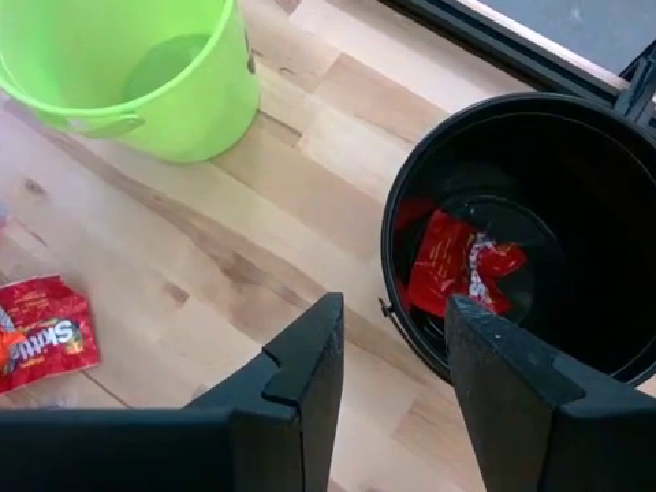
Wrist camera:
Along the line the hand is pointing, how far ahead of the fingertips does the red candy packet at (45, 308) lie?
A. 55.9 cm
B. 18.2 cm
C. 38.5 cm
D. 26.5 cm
B.
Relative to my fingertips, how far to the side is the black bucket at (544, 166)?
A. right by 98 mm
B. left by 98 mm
A.
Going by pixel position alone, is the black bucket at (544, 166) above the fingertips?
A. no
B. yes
B.
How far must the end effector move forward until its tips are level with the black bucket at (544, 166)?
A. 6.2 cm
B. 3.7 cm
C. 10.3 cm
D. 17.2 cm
D.
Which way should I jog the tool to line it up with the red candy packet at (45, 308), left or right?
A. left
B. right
A.
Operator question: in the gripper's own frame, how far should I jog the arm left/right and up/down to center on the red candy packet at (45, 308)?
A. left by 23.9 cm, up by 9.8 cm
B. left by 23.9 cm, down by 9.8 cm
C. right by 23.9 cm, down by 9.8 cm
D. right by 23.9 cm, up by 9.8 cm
B.
